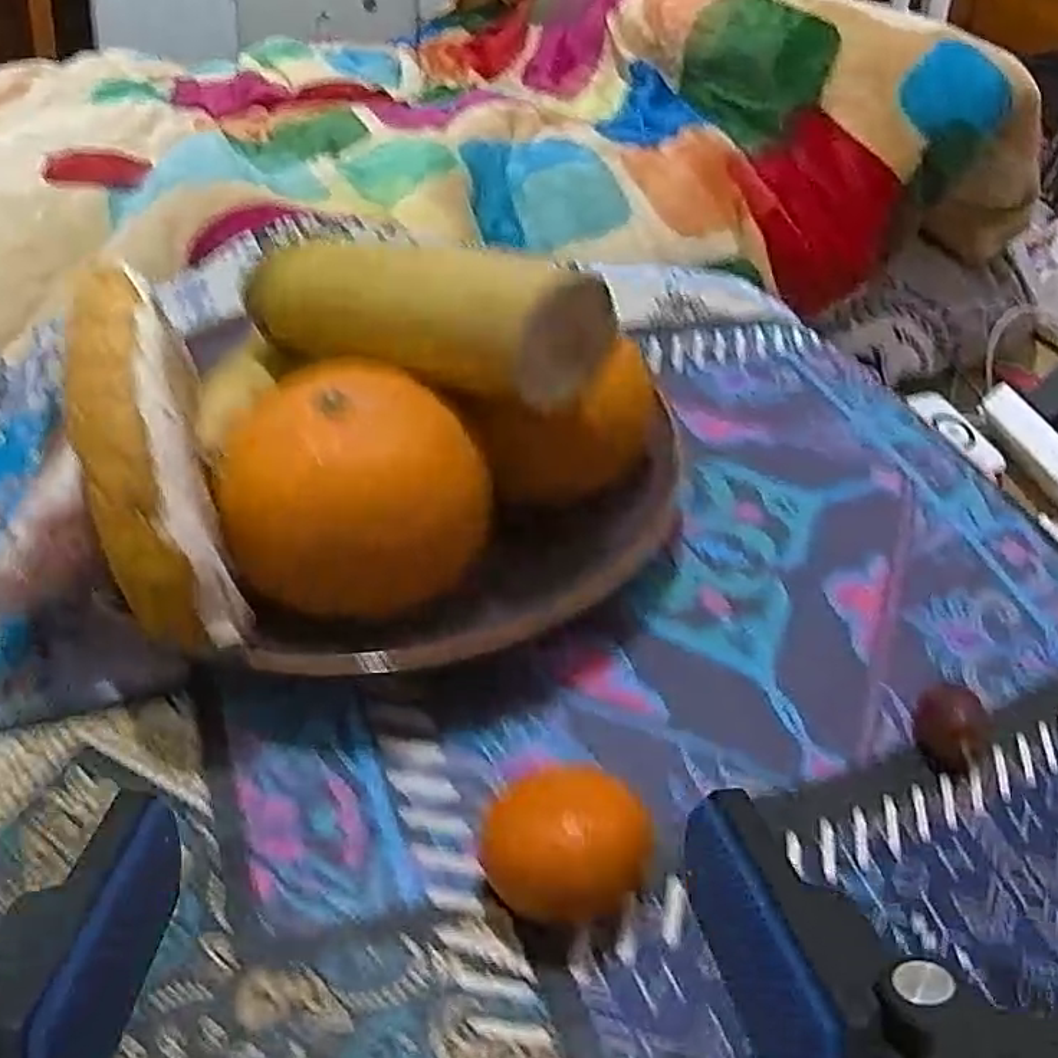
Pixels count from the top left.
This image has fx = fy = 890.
Suppose someone mistakenly exchanged the positions of the small dark red fruit located at (952,725) and the banana-like yellow fruit located at (434,319). Would the small dark red fruit located at (952,725) end up on the right or left of the banana-like yellow fruit located at (434,319) from this camera's view? left
After swapping the positions of the small dark red fruit located at (952,725) and the banana-like yellow fruit located at (434,319) in an editor, which side of the banana-like yellow fruit located at (434,319) is the small dark red fruit located at (952,725) on, left or right? left
After applying np.flipud to the image, which would appear higher, the small orange located at (567,844) or the banana-like yellow fruit located at (434,319)? the small orange
